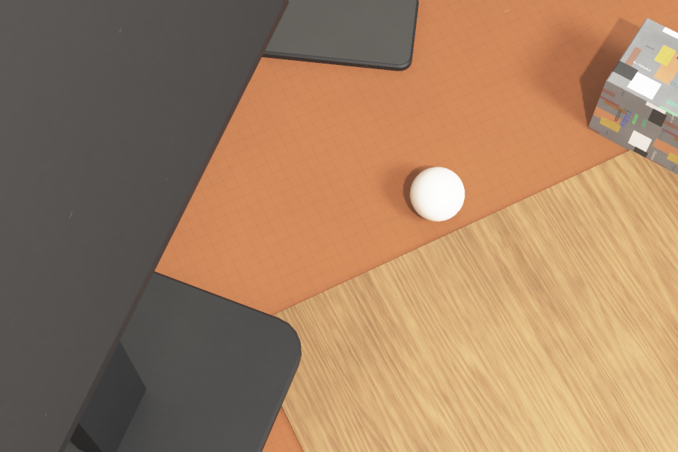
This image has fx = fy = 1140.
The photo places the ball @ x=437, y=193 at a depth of 82.5 cm.
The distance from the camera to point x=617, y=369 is 80.7 cm.
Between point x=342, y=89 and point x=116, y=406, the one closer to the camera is point x=116, y=406.
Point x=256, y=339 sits 80.7 cm from the camera.
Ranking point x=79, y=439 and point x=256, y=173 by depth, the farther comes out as point x=256, y=173.
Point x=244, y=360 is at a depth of 80.1 cm.
